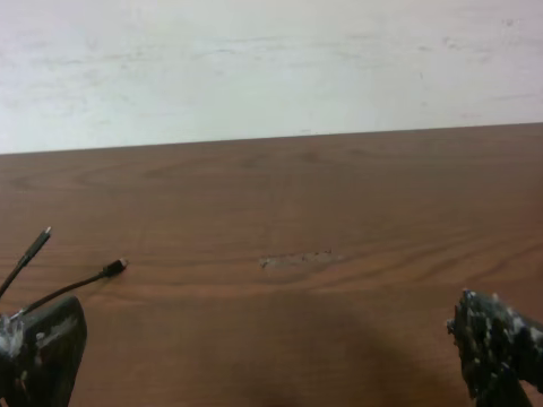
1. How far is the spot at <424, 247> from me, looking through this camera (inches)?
14.4
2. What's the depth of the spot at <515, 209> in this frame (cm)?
41.3
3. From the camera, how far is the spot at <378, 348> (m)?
0.273
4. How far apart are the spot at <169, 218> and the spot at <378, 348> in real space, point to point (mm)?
265
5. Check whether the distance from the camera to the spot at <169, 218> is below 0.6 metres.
Yes
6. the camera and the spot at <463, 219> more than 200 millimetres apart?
Yes
